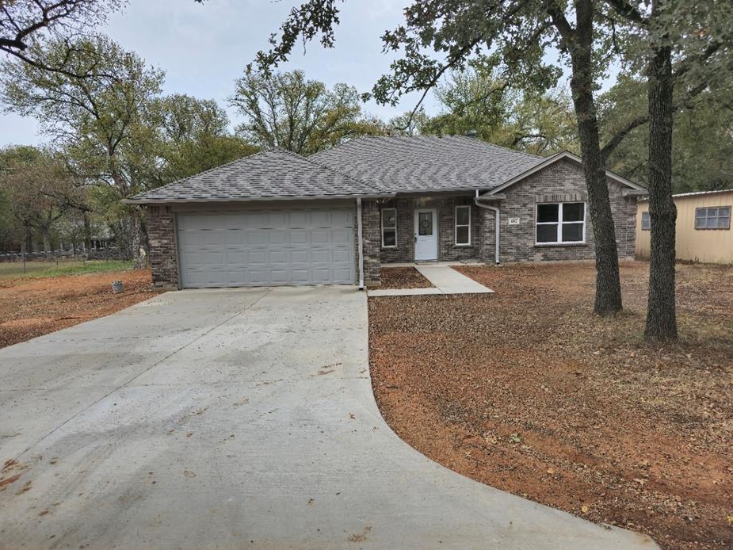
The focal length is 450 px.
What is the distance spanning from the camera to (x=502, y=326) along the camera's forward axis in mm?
7498

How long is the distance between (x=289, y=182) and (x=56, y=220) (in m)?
44.6

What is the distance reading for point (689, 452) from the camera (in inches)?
134

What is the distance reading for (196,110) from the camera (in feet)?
88.0

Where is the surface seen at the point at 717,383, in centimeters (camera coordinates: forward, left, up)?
(469, -360, -111)

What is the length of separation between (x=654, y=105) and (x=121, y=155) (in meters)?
21.5

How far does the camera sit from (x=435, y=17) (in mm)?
5728

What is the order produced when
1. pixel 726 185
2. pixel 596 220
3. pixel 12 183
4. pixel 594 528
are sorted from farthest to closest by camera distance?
1. pixel 12 183
2. pixel 726 185
3. pixel 596 220
4. pixel 594 528

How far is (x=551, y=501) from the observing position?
285cm

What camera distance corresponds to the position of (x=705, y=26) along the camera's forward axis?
12.8 feet

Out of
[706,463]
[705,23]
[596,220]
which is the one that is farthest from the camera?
[596,220]

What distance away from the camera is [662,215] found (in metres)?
5.95

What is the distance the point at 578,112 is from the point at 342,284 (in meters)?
7.14

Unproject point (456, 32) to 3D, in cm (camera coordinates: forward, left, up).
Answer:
(578, -113, 308)

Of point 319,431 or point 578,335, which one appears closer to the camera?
point 319,431

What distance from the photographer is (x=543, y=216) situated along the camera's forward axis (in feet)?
52.9

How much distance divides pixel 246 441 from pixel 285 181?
10018mm

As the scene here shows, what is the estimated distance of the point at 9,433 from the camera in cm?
387

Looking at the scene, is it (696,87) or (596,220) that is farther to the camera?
(596,220)

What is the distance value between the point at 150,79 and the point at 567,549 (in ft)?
79.0

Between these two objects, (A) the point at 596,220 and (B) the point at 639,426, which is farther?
(A) the point at 596,220

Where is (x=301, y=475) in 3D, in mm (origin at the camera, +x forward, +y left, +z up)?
(3196, 467, -1438)

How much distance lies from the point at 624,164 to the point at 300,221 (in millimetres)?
23480
